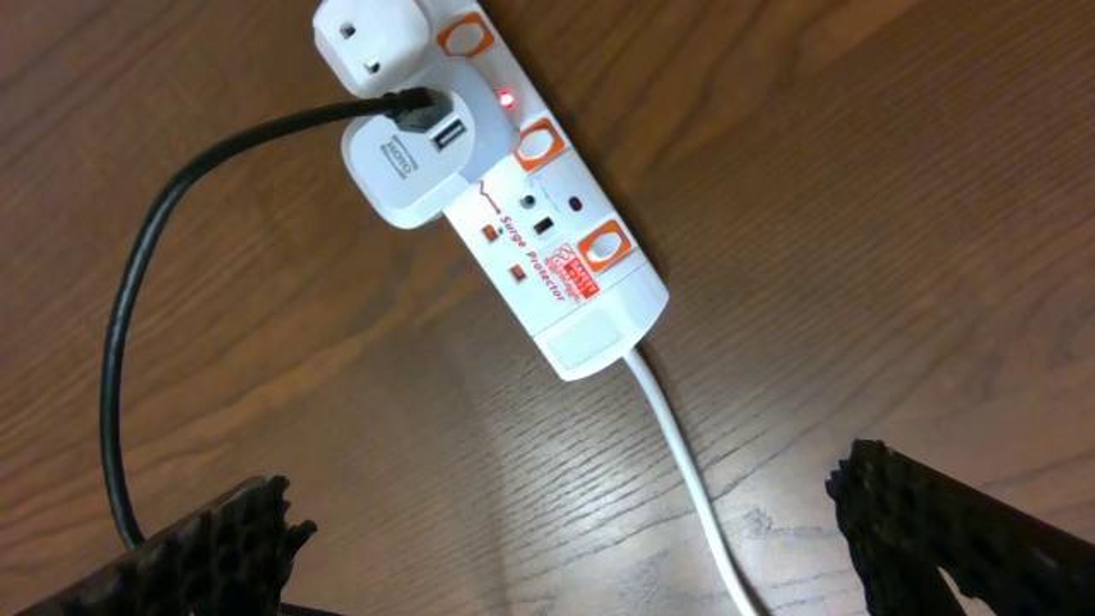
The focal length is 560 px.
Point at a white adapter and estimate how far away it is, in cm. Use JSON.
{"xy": [503, 129], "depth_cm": 21.4}
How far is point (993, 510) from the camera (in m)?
0.069
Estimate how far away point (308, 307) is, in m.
0.300
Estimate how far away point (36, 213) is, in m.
0.307
